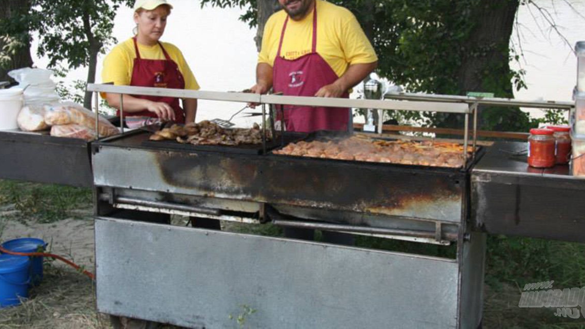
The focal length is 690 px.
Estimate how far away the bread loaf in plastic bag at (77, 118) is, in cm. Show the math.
Opposite edges: (44, 120), (116, 127)
Actual size ≈ 35.4 cm
Size in pixels = √((116 − 44)² + (127 − 120)²) = 72 px
Distance from the camera = focal length × actual size ÷ size in pixels = 690 × 35.4 ÷ 72 = 339.2 cm
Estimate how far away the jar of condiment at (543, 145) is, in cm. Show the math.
Opposite edges: (541, 128), (541, 168)
Actual size ≈ 15.1 cm
Size in pixels = 168 − 128 = 40 px
Distance from the camera = focal length × actual size ÷ size in pixels = 690 × 15.1 ÷ 40 = 260.5 cm
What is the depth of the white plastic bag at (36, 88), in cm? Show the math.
Opposite edges: (7, 74), (52, 74)
Actual size ≈ 23.5 cm
Size in pixels = 52 − 7 = 45 px
Distance from the camera = focal length × actual size ÷ size in pixels = 690 × 23.5 ÷ 45 = 360.3 cm
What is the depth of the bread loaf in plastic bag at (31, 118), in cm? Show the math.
Opposite edges: (17, 125), (48, 125)
Actual size ≈ 15.3 cm
Size in pixels = 48 − 17 = 31 px
Distance from the camera = focal length × actual size ÷ size in pixels = 690 × 15.3 ÷ 31 = 340.5 cm
